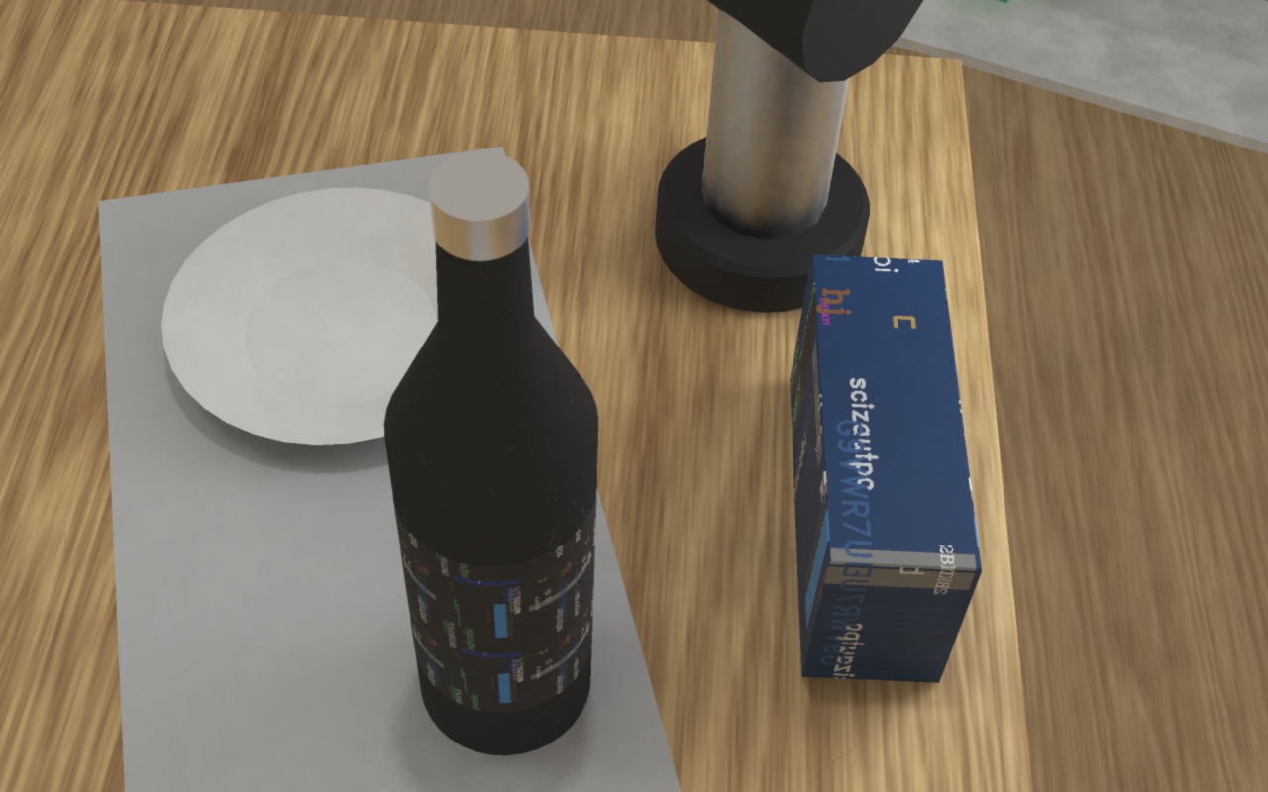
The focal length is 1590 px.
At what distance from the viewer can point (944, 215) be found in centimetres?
90.5

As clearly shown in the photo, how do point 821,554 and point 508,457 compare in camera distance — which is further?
point 821,554

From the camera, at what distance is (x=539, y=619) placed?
1.985 feet

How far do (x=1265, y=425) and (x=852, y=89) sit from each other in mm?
855

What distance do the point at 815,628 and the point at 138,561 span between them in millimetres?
315

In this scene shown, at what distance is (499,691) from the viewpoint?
0.64m

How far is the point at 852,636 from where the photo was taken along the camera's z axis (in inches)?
27.01

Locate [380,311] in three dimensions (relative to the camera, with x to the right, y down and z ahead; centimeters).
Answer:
(-13.3, -4.5, 83.7)

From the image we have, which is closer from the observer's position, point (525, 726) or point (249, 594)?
point (525, 726)

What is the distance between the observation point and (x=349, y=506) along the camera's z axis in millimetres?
764

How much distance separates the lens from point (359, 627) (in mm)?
723

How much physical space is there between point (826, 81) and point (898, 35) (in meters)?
0.05

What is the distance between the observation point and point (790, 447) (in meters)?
0.80

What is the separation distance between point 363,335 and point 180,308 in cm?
9.3

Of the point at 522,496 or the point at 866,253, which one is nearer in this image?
the point at 522,496

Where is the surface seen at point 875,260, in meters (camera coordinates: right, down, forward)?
(0.114, -0.064, 0.749)

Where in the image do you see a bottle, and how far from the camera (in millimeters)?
(494, 481), 536 millimeters

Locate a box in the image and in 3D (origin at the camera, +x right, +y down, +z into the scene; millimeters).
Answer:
[880,472], at (104, 32, 671)

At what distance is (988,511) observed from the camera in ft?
2.55
